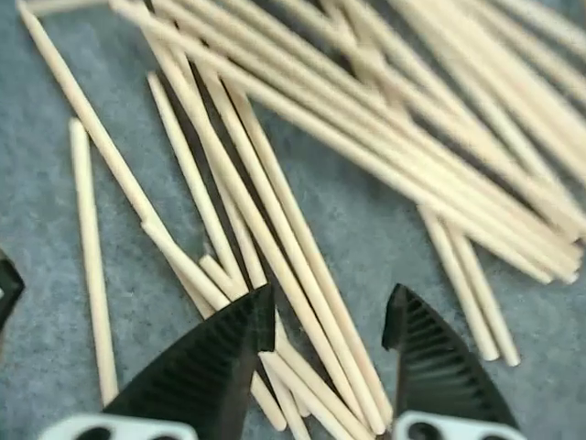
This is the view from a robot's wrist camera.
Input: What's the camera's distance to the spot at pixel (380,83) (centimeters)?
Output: 17.4 centimeters
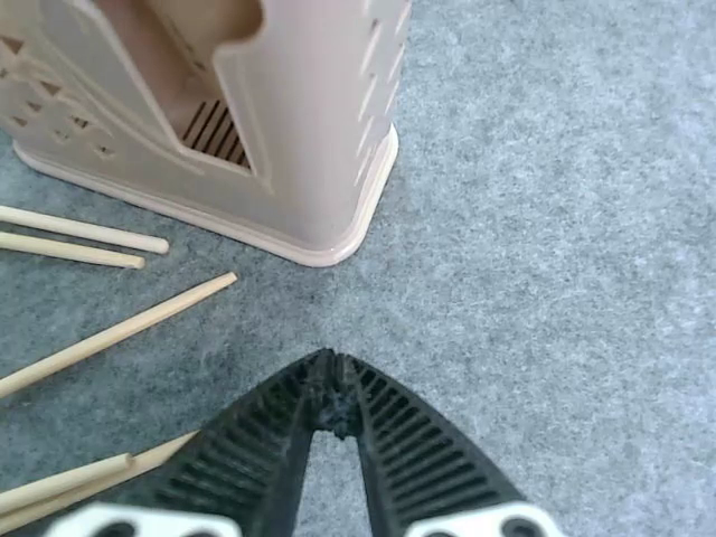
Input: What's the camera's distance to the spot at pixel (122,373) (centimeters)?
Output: 17.0 centimeters
